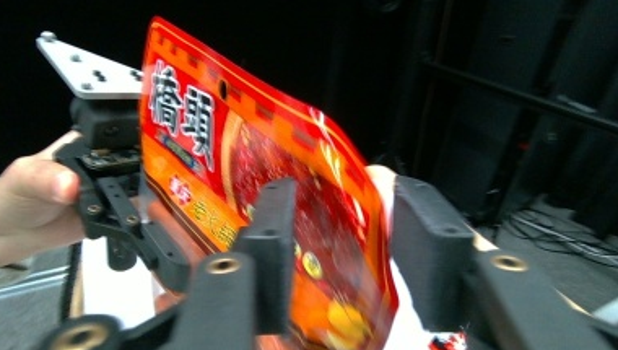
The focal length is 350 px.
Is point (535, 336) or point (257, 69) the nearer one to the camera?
point (535, 336)

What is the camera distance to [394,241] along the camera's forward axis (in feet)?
0.352

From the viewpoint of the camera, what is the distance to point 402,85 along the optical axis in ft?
5.069

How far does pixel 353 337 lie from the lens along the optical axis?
141 millimetres

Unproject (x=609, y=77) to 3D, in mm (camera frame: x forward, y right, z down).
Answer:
(1694, 1457, -474)

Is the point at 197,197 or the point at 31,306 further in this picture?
the point at 31,306

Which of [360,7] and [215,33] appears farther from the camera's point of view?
[360,7]

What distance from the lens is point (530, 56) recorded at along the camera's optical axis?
1.381 m

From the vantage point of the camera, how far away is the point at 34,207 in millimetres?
238

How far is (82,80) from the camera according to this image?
210 mm

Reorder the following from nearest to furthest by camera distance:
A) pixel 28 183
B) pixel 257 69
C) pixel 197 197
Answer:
pixel 197 197
pixel 28 183
pixel 257 69

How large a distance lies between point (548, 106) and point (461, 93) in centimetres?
59.4

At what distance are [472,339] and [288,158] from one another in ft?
0.302

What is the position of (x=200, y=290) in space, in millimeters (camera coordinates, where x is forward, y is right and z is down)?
(63, -19, 21)

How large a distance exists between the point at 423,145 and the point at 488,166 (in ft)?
1.036

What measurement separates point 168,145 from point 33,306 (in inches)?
55.46

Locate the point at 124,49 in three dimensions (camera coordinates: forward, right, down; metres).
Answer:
(1.039, -0.540, -0.366)

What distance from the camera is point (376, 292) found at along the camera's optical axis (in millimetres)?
133

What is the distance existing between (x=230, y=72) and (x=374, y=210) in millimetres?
85

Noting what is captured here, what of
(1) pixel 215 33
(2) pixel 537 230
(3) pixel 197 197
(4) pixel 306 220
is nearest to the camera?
(4) pixel 306 220

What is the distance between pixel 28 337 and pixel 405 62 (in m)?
1.680

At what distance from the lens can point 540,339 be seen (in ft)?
0.165

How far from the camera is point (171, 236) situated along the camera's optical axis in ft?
0.621
